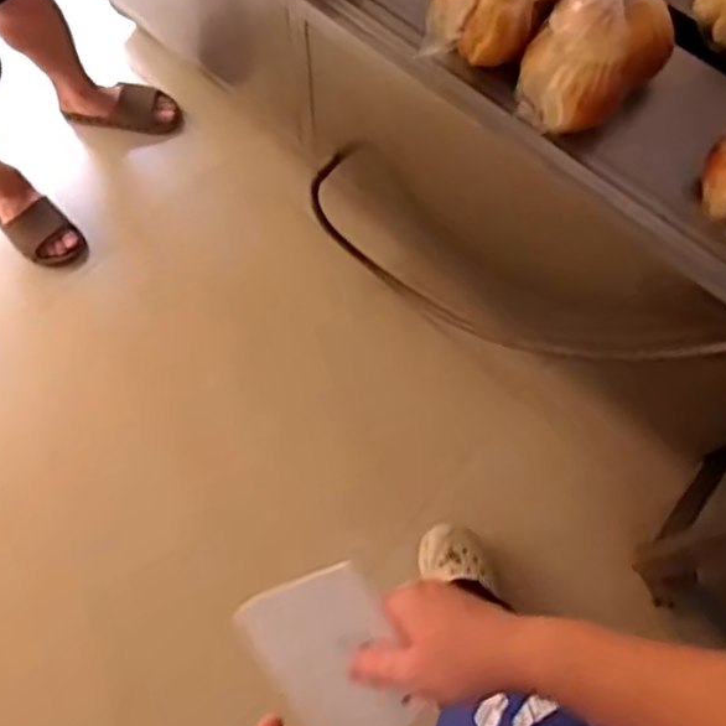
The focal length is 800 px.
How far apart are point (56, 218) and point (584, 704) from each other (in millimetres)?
1347

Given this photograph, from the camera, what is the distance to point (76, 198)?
1.58 m

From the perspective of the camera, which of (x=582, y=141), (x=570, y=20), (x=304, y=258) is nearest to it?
(x=570, y=20)

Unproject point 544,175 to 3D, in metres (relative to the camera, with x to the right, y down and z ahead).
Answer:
(0.260, -0.274, 1.101)

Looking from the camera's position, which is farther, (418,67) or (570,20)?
(418,67)

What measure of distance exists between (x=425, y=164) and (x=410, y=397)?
17.84 inches

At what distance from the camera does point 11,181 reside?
1499 mm

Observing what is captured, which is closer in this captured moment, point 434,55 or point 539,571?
point 434,55

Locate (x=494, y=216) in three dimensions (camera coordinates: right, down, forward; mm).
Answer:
(213, -244, 1254)

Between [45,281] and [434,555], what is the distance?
0.88 m

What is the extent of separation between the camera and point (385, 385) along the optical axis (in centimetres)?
153.7

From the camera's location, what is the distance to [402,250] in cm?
146.6

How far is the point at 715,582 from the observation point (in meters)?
1.29

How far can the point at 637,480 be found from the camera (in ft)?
4.65

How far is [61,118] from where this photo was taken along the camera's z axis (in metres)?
1.61

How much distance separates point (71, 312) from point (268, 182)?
1.481 feet

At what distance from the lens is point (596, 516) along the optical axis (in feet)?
4.81

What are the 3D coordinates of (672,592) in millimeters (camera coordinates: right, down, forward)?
(487, 344, 1320)

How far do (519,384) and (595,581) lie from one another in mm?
369

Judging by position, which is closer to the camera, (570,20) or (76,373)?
(570,20)

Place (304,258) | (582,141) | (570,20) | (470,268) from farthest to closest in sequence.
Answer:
(304,258) > (470,268) > (582,141) > (570,20)

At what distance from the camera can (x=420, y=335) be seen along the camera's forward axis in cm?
150.4

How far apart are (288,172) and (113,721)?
1.02 metres
